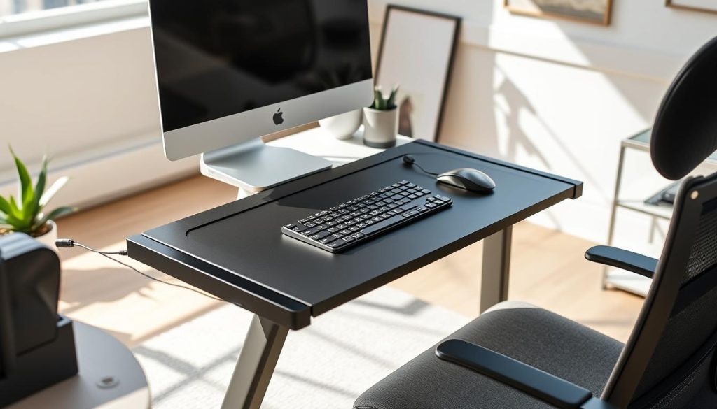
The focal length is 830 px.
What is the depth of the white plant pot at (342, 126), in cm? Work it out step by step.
Opposite edges: (318, 122), (362, 109)
True size: about 12.3 cm
Size in the image = sqrt((362 - 318)^2 + (122 - 109)^2) = 46 px
Distance = focal length * true size / size in the image = 830 * 12.3 / 46 = 221.9 cm
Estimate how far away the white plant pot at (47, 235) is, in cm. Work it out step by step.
Opposite edges: (54, 221), (54, 251)
True size: about 10.2 cm
Size in the image = 251 - 221 = 30 px
Distance = focal length * true size / size in the image = 830 * 10.2 / 30 = 282.2 cm
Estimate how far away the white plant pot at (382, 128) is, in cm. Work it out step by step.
Opposite edges: (380, 110), (380, 148)
True size: about 10.0 cm
Size in the image = 148 - 110 = 38 px
Distance = focal length * true size / size in the image = 830 * 10.0 / 38 = 218.4 cm
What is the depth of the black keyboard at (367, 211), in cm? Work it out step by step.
Opposite edges: (282, 232), (452, 201)
True size: about 34.8 cm
Size in the image = sqrt((452 - 282)^2 + (232 - 201)^2) = 173 px
Distance = focal length * true size / size in the image = 830 * 34.8 / 173 = 167.0 cm
